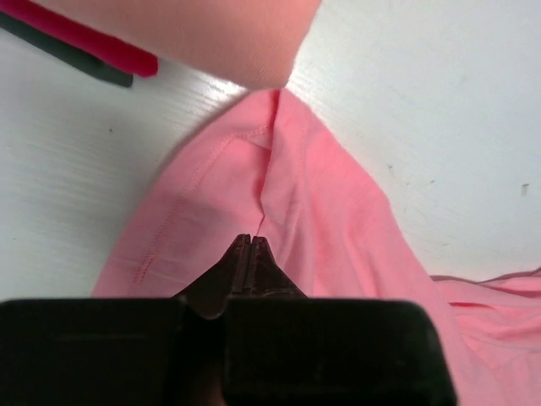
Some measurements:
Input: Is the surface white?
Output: Yes, the surface is white, with a few dark marks.
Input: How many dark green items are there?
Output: Just one.
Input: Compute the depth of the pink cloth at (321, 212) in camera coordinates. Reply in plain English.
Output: Roughly 19.4 cm.
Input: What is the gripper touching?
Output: It seems to be at or just above the pink cloth, but no clear grip is visible.
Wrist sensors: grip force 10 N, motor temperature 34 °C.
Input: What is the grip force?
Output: 10 N.
